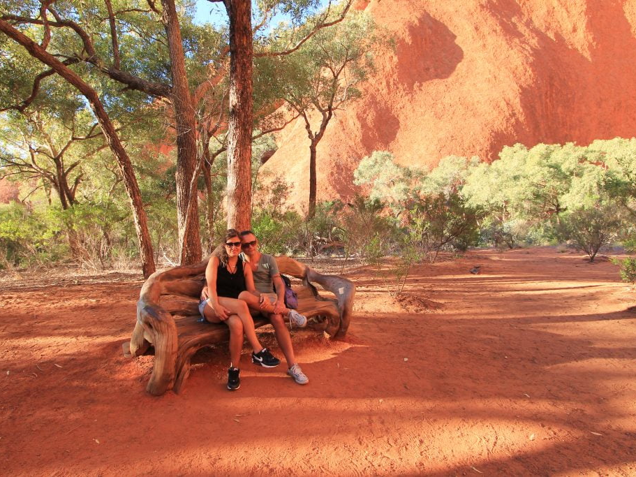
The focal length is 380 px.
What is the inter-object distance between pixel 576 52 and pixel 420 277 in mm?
44855

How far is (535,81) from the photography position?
37.3 m

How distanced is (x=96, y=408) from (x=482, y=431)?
253cm

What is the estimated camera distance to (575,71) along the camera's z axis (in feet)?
129

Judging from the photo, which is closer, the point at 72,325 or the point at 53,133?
the point at 72,325

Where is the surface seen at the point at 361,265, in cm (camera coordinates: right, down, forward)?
(108, 67, 950)

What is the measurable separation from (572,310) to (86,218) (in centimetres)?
919

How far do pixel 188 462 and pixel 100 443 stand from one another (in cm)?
57

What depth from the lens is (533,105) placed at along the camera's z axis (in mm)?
36419

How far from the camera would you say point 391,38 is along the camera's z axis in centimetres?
1537

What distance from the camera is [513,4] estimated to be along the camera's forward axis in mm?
41657

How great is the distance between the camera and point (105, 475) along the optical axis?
6.30 ft

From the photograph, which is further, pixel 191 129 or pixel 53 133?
pixel 53 133

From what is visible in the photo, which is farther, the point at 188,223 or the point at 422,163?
the point at 422,163

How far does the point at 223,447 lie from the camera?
2.20 m

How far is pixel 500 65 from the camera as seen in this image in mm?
37485

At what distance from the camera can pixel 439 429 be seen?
8.15 ft

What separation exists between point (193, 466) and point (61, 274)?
7.72 meters

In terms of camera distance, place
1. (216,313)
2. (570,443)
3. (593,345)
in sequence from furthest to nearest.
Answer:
(593,345), (216,313), (570,443)

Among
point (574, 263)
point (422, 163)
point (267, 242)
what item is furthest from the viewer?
point (422, 163)

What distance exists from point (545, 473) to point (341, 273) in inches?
258

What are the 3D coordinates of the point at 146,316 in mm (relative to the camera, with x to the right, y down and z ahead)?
(-1207, 546, 2664)

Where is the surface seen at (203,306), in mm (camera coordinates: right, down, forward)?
(-930, 548, 3075)
